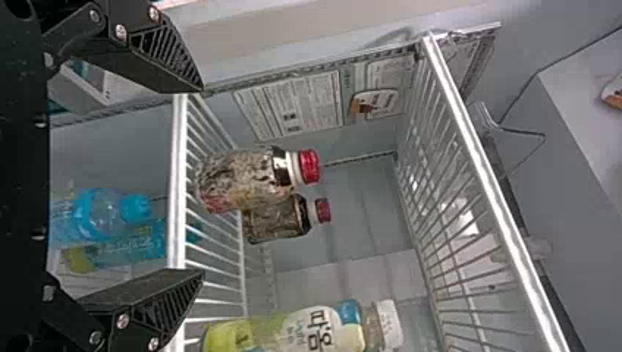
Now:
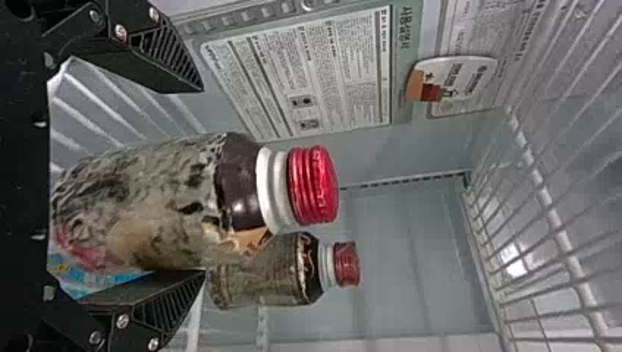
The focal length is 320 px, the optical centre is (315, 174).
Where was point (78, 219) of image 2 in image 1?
[212, 187]
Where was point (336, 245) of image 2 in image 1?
[316, 200]
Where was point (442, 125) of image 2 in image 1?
[374, 124]
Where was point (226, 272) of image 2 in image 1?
[254, 220]
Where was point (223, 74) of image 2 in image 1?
[245, 106]
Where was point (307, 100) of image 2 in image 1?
[293, 115]
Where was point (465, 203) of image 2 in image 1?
[395, 171]
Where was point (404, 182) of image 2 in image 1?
[354, 161]
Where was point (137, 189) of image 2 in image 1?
[238, 172]
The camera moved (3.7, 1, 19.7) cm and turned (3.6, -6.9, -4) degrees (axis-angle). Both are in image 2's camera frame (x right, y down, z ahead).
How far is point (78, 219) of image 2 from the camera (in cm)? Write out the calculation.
In image 1: (212, 187)
Lens distortion: small
Without the rotation = (212, 187) rotated by (-3.6, 6.9, 4) degrees = (251, 201)
Parallax in x = 251 − 78 = 173 px
Pixels from centre = 251 − 315 = -64 px
Depth = (focal length × move right − pixels from centre × move ahead) / parallax = (320 × 3.7 − (-64) × 19.7) / 173 = (1184 − (-1260.8)) / 173 = 2444.8 / 173 = 14.1 cm
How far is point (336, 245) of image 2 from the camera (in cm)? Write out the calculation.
In image 1: (316, 200)
Lens distortion: small
Without the rotation = (316, 200) rotated by (-3.6, 6.9, 4) degrees = (352, 222)
Parallax in y = 222 − 245 = -23 px
Pixels from centre = 222 − 174 = 48 px
Depth = (focal length × move down − pixels from centre × move ahead) / parallax = (320 × 1 − 48 × 19.7) / (-23) = (320 − 945.6) / (-23) = -625.6 / (-23) = 27.2 cm
